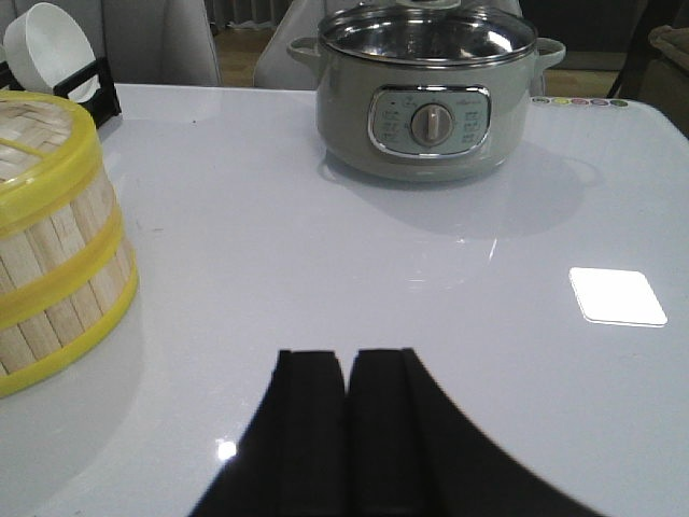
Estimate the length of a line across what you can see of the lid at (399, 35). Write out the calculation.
Actual span ≈ 22.8 cm
Endpoints: (320, 33), (535, 39)
Apparent span = √((535 − 320)² + (39 − 33)²) = 215 px
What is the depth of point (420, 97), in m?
0.504
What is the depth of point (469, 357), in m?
0.388
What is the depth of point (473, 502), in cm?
6.2
